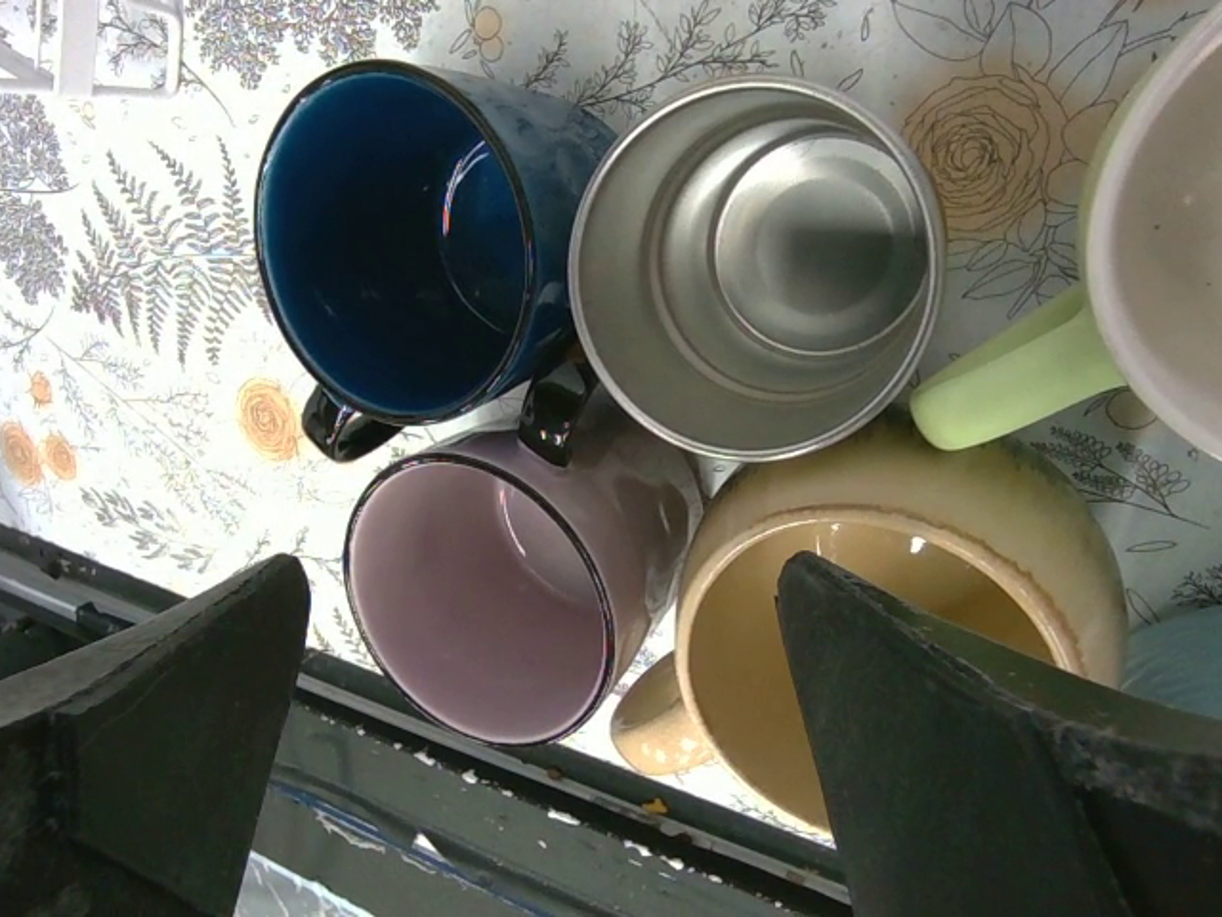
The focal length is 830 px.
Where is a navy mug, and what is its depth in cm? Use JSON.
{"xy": [428, 163], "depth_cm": 26.1}
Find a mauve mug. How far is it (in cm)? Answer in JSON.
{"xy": [512, 554], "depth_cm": 29.8}
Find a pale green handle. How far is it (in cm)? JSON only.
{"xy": [1041, 363], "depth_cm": 14.5}
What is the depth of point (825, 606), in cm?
12.4
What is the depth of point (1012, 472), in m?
0.174
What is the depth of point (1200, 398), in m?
0.127
